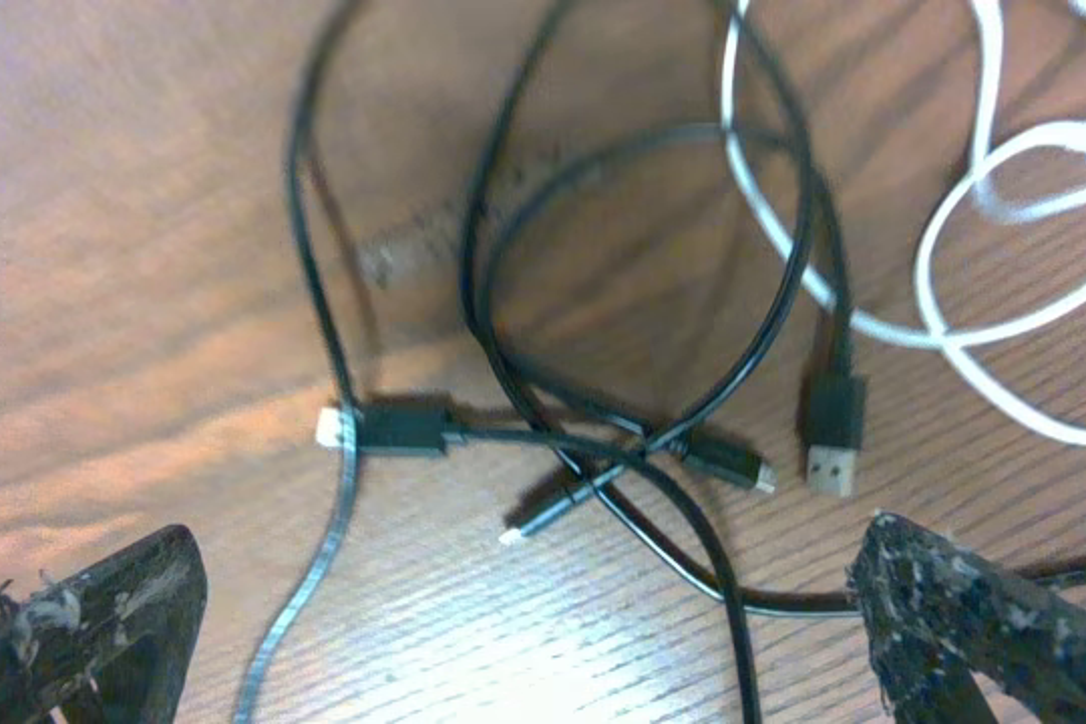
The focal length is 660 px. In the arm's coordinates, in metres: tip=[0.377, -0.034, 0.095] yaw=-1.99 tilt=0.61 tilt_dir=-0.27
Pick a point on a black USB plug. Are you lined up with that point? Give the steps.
Black USB plug: pixel (835, 395)
Spot straight below the gripper: (551, 537)
Offset right in the picture: about 0.080 m
Offset up in the picture: about 0.040 m
Picture right, in the arm's axes = (cos(yaw), sin(yaw)) = (cos(-1.99), sin(-1.99)) = (-0.407, -0.913)
Picture up, in the arm's axes = (-sin(yaw), cos(yaw)) = (0.913, -0.407)
Move = offset right * picture right + offset up * picture up = 0.080 * (-0.407, -0.913) + 0.040 * (0.913, -0.407) = (0.004, -0.089) m
Goal = tip + move = (0.377, -0.034) + (0.004, -0.089) = (0.381, -0.123) m
Length of the move = sqrt(0.004^2 + (-0.089)^2) = 0.089 m
Lined up (within 0.02 m)? 0.089 >= 0.02, so no
